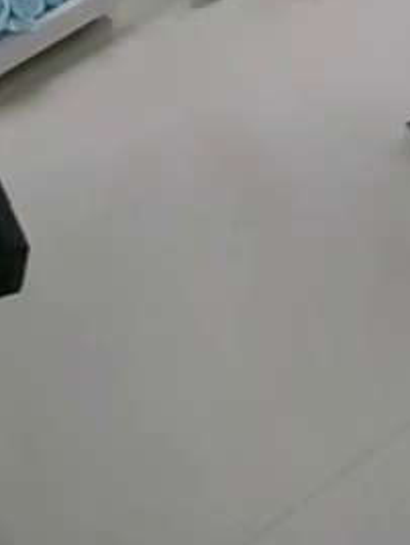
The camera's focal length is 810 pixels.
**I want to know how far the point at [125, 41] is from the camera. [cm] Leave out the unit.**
63.8

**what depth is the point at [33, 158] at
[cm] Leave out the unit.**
57.8

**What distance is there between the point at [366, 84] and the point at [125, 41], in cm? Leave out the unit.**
21.6

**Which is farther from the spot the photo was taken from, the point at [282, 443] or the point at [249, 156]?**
point at [249, 156]

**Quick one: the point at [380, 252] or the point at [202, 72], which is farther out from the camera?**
point at [202, 72]

